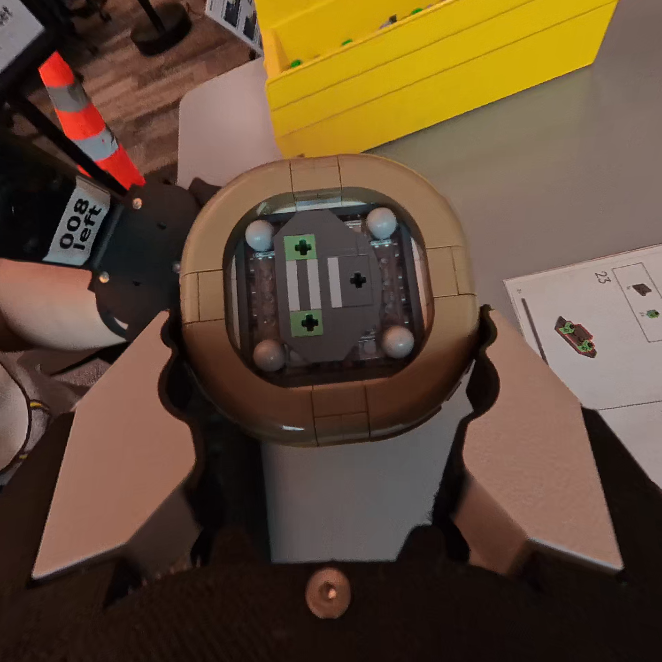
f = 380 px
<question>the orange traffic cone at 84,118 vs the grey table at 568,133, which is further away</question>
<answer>orange traffic cone</answer>
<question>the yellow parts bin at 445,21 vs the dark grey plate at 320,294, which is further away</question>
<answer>yellow parts bin</answer>
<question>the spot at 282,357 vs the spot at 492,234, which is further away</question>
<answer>spot at 492,234</answer>
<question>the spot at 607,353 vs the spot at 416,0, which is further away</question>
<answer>spot at 416,0</answer>
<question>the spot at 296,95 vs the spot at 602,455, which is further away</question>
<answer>spot at 296,95</answer>
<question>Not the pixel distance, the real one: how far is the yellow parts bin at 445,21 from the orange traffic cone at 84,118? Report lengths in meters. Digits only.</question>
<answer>1.072</answer>
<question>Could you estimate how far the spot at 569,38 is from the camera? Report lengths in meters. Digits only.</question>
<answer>0.301</answer>
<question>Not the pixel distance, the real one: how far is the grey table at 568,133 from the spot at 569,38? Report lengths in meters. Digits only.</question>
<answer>0.074</answer>
